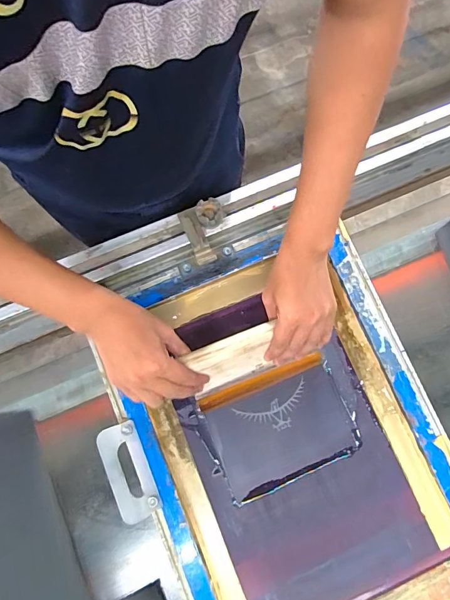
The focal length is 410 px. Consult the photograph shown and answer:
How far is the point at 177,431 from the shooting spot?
0.56 metres

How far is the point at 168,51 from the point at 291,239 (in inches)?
9.25

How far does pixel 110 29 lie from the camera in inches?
9.85

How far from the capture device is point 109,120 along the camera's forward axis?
31.9 cm

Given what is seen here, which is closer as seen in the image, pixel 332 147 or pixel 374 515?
pixel 332 147

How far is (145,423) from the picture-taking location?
0.54 metres

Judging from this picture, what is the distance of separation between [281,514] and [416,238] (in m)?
0.44

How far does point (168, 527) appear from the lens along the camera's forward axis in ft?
1.66

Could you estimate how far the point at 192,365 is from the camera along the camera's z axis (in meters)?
0.48

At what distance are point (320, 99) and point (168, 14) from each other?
0.644 feet

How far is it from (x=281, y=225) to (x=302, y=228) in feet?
0.48

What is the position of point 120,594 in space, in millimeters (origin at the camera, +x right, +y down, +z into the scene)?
(-131, 373, 509)

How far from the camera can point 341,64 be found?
0.37 metres

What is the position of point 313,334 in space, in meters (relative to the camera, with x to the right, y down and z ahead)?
(0.104, 0.041, 0.465)

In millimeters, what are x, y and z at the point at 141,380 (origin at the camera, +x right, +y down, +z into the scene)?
(-88, 88, 441)

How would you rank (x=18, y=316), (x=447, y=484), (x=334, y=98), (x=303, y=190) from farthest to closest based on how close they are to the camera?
(x=18, y=316) → (x=447, y=484) → (x=303, y=190) → (x=334, y=98)

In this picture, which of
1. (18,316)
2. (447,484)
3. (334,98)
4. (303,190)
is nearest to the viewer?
(334,98)

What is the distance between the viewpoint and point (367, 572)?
0.50 m

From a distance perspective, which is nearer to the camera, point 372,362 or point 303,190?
point 303,190

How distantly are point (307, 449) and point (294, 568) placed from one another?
14.7cm

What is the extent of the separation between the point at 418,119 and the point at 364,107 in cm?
30.1

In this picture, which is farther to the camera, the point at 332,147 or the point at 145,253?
the point at 145,253

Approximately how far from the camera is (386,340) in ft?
1.80
